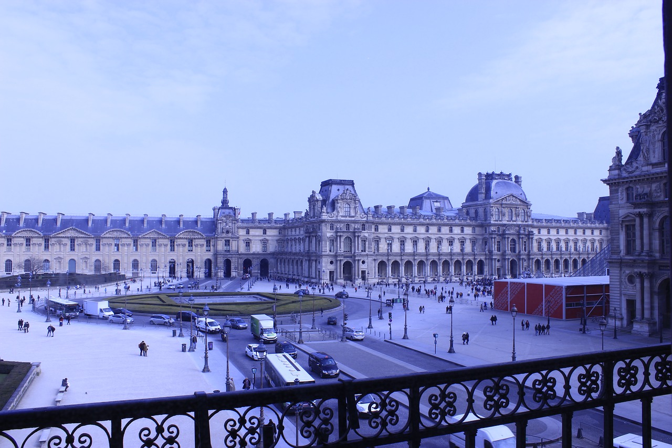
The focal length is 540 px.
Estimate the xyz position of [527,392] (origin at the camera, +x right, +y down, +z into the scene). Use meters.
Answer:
(8.47, 7.44, 23.67)

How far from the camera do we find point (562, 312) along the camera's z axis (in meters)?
46.4

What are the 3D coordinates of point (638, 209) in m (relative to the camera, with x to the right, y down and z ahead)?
(20.98, -0.98, 37.25)

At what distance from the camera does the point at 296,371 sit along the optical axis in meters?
23.7

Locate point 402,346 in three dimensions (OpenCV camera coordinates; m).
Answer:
(4.44, 8.22, 35.88)

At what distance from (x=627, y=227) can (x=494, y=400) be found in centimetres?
3889

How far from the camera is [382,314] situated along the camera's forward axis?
174ft

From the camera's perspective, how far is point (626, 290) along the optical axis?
3844 centimetres

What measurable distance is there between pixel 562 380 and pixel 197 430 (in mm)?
24168

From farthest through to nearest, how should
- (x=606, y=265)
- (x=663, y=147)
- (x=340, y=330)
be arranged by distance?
(x=606, y=265) > (x=340, y=330) > (x=663, y=147)

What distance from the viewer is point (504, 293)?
53.4 m

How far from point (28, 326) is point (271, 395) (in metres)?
43.4

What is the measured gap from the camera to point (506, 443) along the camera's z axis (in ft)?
48.0

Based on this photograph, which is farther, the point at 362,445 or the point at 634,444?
the point at 634,444

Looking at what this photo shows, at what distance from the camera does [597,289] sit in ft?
155

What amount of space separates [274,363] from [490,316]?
3031 cm

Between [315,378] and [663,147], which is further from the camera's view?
[663,147]

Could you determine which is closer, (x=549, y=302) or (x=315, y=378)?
(x=315, y=378)

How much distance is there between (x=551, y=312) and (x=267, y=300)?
30.1 metres

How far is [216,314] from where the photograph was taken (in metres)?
49.2

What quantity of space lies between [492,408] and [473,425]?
38cm

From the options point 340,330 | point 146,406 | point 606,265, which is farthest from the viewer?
point 606,265

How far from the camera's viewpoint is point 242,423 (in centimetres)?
467
